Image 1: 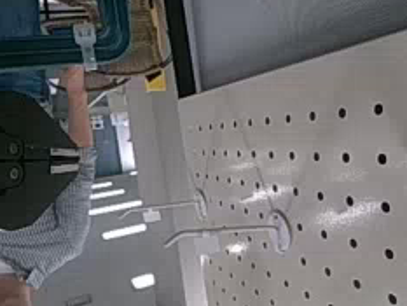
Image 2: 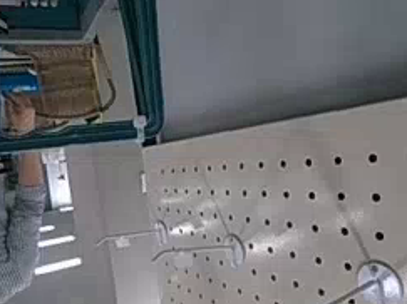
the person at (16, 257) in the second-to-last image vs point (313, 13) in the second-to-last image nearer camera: point (313, 13) in the second-to-last image
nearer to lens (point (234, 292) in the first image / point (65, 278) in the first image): point (234, 292) in the first image
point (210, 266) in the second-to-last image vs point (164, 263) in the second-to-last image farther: point (164, 263) in the second-to-last image
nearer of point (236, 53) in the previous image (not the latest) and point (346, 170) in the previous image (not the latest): point (346, 170) in the previous image (not the latest)
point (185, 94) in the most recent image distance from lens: 52 cm
